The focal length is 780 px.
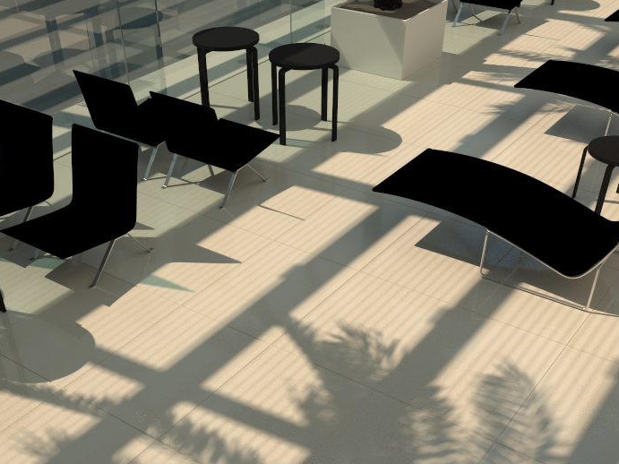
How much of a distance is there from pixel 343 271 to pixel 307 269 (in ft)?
0.91

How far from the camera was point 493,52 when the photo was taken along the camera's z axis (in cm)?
1052

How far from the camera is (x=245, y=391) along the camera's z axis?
4.85m

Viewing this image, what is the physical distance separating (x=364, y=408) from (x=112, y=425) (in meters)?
1.54

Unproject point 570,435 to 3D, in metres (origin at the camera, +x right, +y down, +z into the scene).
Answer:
(1.54, 1.19, 4.52)

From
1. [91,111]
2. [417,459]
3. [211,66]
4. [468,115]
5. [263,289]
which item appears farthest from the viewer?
[211,66]

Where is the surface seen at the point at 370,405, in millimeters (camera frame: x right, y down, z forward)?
(381, 1057, 4744)

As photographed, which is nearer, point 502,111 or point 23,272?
point 23,272

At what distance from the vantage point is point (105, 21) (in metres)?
7.99

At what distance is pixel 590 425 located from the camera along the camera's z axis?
459cm

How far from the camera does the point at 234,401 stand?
4763mm

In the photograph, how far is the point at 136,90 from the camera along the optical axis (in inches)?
331

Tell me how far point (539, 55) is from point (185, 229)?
19.0ft

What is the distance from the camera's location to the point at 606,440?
449 cm

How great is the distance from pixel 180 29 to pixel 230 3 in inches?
33.7

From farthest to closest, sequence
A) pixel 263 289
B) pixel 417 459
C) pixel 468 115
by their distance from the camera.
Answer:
pixel 468 115 → pixel 263 289 → pixel 417 459

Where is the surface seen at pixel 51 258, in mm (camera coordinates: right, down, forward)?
(-2052, 204, 6251)

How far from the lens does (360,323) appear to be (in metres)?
5.49

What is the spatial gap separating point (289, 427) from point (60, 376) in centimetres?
158

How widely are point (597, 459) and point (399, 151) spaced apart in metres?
4.24

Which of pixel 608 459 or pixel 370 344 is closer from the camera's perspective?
pixel 608 459

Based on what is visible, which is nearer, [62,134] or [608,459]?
[608,459]

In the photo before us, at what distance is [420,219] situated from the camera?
22.3 feet
